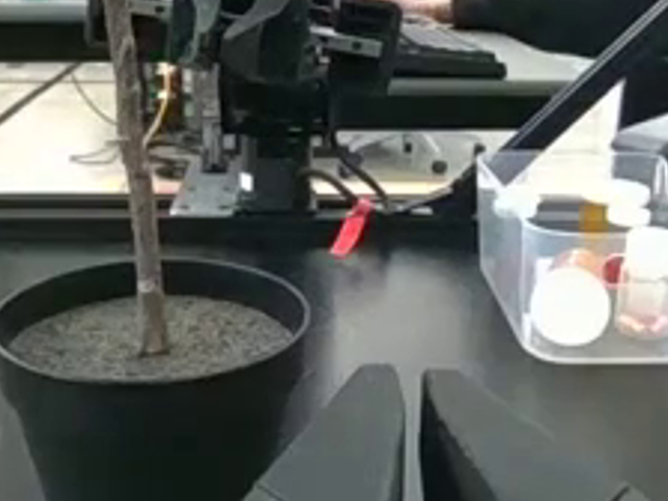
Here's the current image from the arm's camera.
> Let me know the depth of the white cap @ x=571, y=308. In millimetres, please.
575 millimetres.
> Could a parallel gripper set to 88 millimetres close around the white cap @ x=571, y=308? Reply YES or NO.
YES.
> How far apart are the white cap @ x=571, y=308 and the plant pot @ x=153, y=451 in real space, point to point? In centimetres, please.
31.0 centimetres.
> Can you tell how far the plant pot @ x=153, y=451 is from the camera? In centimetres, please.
34.9 centimetres.
